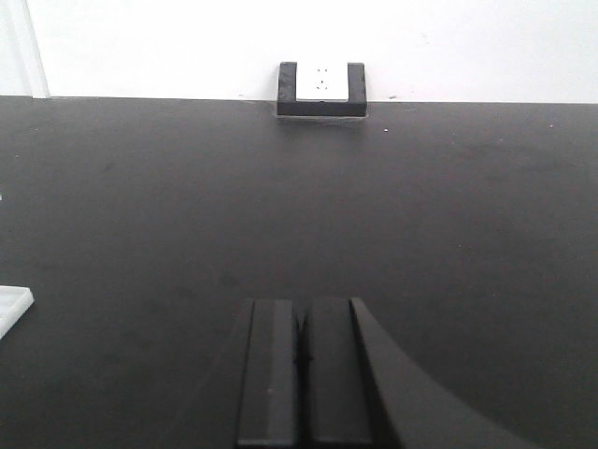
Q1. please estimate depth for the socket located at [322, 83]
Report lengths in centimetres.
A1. 77.2 centimetres

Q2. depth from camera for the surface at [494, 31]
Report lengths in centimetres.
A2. 78.3 centimetres

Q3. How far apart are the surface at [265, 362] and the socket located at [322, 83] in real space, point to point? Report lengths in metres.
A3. 0.727 metres

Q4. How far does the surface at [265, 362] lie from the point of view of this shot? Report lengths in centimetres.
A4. 8.8 centimetres

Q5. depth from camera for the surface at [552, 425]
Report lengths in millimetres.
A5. 268 millimetres

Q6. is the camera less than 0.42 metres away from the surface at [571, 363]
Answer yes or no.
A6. yes

